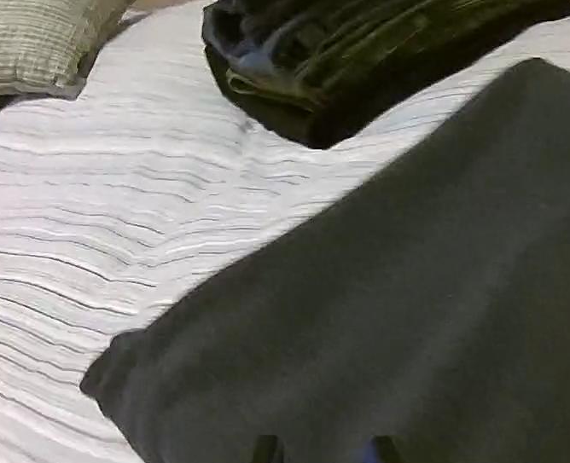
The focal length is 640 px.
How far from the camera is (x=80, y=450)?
12.43 inches

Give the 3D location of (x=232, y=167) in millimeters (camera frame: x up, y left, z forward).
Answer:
(54, 44, 531)

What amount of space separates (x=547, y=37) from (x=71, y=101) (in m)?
0.57

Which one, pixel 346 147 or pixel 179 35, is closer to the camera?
pixel 346 147

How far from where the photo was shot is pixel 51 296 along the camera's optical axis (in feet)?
1.53

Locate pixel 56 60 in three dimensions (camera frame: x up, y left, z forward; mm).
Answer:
(234, 306, 799)

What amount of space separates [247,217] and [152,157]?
0.20 m

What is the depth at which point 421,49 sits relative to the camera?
0.53 metres

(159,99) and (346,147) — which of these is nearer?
(346,147)

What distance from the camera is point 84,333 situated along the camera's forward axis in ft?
1.34

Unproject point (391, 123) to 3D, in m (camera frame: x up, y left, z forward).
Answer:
(0.085, -0.081, 0.486)

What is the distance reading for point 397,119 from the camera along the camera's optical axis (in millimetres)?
485

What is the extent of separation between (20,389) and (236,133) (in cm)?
30.5

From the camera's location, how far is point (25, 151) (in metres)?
0.75

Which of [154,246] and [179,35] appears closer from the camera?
[154,246]

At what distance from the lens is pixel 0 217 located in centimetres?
64.8

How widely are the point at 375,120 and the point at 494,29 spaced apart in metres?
0.15

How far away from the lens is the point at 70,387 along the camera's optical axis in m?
0.36

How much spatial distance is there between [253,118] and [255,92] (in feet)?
0.10

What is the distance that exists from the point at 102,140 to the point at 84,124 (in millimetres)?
65

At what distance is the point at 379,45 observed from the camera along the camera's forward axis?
52.4 centimetres
